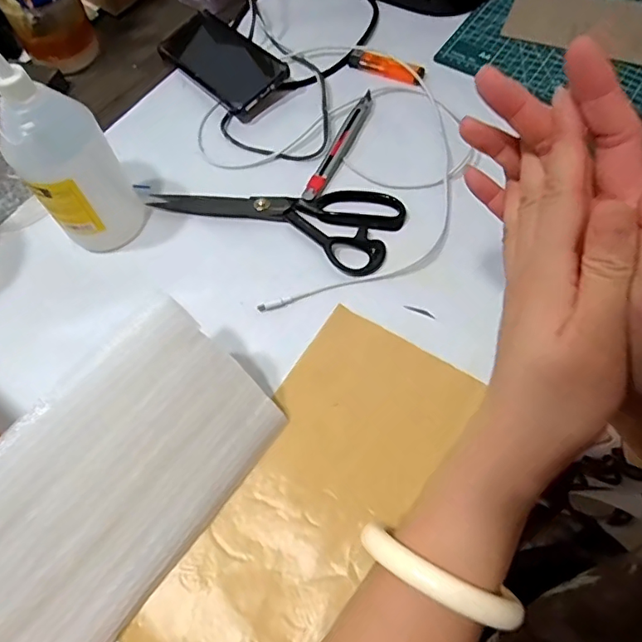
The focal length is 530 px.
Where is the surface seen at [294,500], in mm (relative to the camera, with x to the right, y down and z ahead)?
(-20, 135, 399)

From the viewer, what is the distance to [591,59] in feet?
0.698

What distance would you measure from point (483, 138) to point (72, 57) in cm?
52.8

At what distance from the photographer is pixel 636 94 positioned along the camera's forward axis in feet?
1.867

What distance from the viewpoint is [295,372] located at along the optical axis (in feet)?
1.451

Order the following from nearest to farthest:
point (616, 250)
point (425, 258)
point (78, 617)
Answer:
point (616, 250)
point (78, 617)
point (425, 258)

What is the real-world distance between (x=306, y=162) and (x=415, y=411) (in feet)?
0.888

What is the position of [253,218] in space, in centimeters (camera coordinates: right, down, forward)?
(-6.5, -9.9, 50.7)

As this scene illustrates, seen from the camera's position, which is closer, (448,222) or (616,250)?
(616,250)

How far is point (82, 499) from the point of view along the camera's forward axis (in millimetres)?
337

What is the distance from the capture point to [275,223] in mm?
504

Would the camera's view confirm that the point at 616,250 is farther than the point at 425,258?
No

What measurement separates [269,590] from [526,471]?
0.768 feet

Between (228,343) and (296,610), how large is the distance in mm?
211

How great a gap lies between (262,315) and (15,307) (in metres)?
0.232

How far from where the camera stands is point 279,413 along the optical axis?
415 mm

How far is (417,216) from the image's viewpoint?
0.497 meters

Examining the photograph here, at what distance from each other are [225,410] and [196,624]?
0.148 m

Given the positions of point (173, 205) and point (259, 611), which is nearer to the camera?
point (259, 611)

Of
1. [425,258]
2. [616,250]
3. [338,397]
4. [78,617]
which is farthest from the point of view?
[425,258]

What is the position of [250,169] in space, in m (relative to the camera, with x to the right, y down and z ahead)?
(-0.073, -0.156, 0.541)

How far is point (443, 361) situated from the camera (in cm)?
44.0

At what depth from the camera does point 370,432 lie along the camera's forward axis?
42.0 cm
